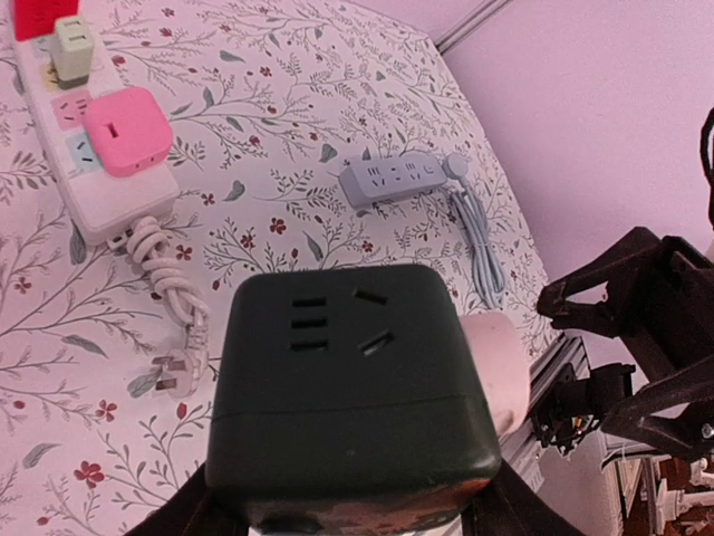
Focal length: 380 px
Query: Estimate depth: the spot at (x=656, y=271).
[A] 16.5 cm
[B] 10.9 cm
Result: [A]
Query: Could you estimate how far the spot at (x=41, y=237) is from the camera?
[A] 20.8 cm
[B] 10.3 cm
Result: [A]
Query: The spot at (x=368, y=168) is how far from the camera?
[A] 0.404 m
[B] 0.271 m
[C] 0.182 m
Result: [A]
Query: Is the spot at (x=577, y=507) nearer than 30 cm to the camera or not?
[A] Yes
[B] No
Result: [B]
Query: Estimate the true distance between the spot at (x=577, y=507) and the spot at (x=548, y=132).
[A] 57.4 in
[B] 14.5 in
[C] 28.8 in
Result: [C]
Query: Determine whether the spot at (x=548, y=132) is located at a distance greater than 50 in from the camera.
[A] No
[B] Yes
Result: [A]
